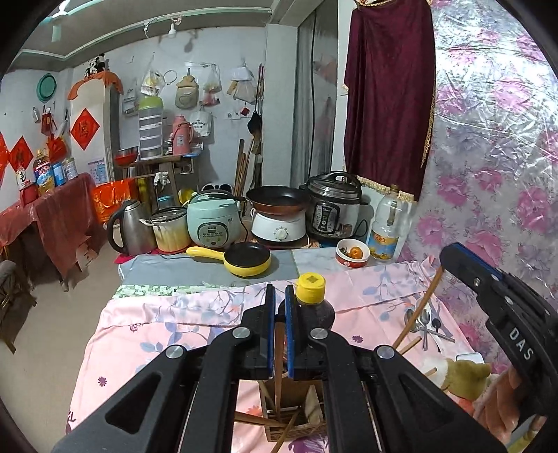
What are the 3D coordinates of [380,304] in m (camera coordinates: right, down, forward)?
(0.283, 0.192, 0.540)

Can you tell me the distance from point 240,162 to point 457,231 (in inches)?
82.70

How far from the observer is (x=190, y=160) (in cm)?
177.5

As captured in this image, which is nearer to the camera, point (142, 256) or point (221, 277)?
point (221, 277)

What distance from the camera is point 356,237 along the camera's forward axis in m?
0.94

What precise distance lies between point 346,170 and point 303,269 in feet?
1.85

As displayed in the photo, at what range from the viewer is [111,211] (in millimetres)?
1429

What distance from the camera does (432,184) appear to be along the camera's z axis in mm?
528

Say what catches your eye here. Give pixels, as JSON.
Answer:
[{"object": "brown wooden utensil box", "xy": [296, 423]}]

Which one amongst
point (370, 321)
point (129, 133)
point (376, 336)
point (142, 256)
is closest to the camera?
point (376, 336)

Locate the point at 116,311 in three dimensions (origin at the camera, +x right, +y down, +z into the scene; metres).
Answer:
(-0.452, 0.205, 0.437)

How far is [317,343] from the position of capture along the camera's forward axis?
7.6 centimetres

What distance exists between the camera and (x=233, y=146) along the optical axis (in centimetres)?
210.8

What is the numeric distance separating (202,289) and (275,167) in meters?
1.80

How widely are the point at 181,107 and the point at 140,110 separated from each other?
0.48m

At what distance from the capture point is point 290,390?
23.6 cm

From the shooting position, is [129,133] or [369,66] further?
[129,133]

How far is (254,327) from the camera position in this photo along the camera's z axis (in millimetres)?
87
